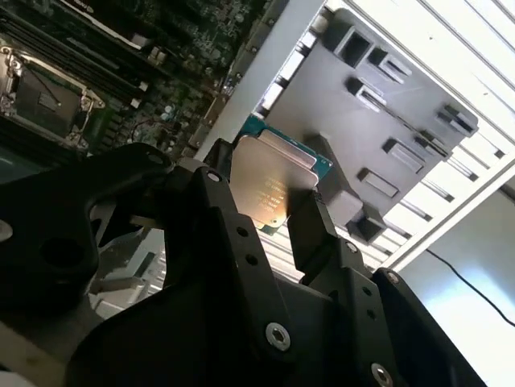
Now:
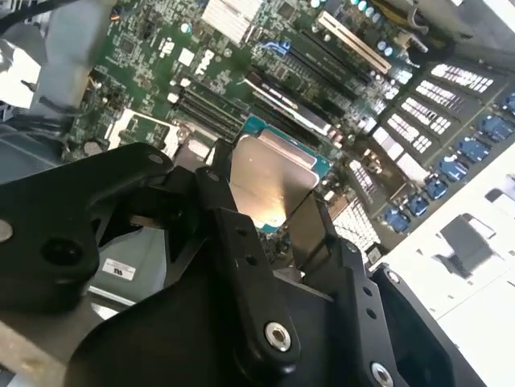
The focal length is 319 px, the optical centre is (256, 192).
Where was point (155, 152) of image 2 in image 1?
on the gripper
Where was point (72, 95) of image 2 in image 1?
out of view
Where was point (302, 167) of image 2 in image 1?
moved
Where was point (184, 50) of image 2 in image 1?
out of view
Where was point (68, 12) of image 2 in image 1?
out of view
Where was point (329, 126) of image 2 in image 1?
[143, 40]
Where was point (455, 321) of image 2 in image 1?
hidden
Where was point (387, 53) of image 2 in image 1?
out of view
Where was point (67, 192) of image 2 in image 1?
on the gripper
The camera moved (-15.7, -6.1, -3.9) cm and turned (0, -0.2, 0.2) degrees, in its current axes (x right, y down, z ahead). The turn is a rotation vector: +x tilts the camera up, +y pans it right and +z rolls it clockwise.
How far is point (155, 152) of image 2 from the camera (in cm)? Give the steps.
In image 1: it moves with the camera, so can't triangulate
Estimated depth ≈ 10.8 cm
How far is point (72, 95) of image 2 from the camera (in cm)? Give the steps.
In image 1: out of view, so can't triangulate
Estimated depth ≈ 35.1 cm
